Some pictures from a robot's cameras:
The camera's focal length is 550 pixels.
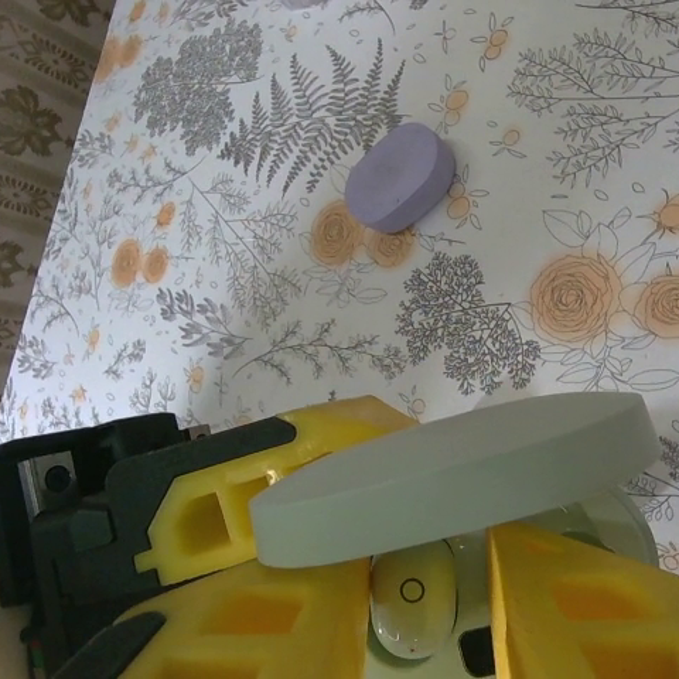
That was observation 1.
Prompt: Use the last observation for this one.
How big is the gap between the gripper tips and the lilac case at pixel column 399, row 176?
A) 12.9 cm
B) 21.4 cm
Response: B

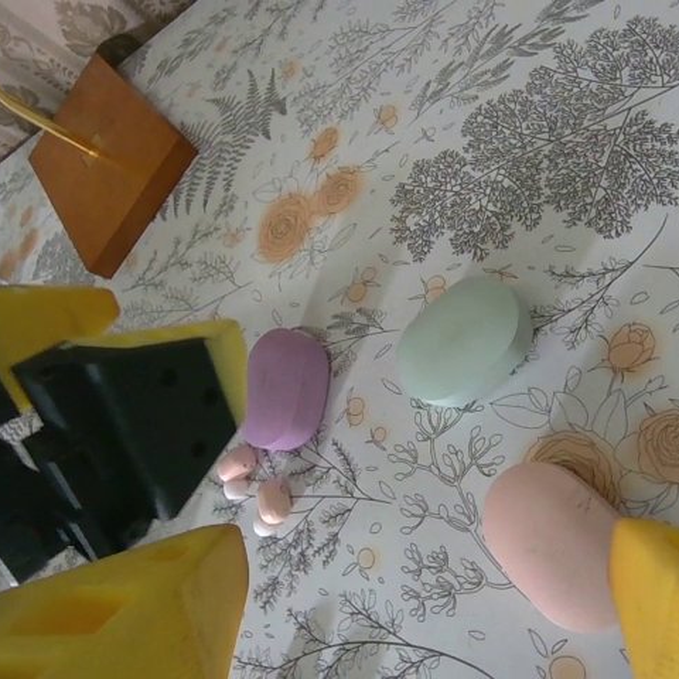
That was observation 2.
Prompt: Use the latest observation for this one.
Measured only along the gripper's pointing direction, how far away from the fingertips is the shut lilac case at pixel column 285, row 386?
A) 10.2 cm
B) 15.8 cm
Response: B

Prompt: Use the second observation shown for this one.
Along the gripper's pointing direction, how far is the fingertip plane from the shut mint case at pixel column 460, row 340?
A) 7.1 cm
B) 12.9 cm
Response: B

